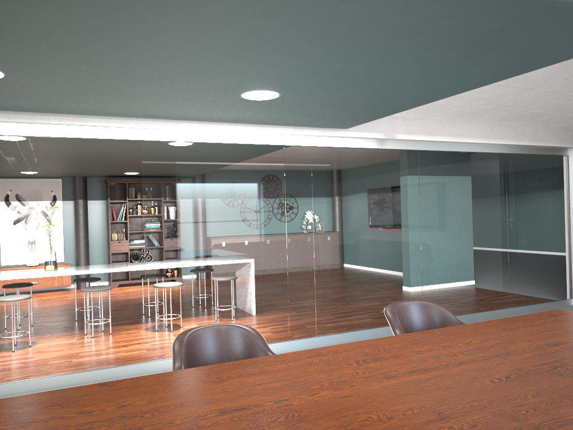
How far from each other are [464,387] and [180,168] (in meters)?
3.11

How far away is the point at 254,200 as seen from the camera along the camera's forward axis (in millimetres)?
4403

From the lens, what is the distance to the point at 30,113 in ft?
11.7

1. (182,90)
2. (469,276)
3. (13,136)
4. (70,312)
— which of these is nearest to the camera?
(182,90)

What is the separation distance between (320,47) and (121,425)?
180 centimetres

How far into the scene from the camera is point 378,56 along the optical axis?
250 cm

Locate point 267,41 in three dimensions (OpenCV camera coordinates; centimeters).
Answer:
(-8, -78, 224)

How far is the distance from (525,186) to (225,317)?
390cm

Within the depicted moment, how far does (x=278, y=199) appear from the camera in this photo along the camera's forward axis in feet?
14.8

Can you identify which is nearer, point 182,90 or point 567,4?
point 567,4

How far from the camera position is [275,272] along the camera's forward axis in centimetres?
448

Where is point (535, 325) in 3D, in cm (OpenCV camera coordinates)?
(114, 51, 228)

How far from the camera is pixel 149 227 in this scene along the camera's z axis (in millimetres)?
4023

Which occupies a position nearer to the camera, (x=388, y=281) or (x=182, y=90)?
(x=182, y=90)

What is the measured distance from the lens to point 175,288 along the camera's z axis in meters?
4.11

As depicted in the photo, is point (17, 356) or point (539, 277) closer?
point (17, 356)

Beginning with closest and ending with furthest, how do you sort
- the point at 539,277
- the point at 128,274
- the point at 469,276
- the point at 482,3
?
the point at 482,3
the point at 469,276
the point at 539,277
the point at 128,274

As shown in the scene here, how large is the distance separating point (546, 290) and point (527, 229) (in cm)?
81

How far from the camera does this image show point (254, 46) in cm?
230

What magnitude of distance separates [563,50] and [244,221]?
2.71 metres

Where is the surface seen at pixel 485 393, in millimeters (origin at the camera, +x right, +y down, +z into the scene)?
(590, 527, 1468)

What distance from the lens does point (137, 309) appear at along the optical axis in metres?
6.81

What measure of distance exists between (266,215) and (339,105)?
1283 millimetres
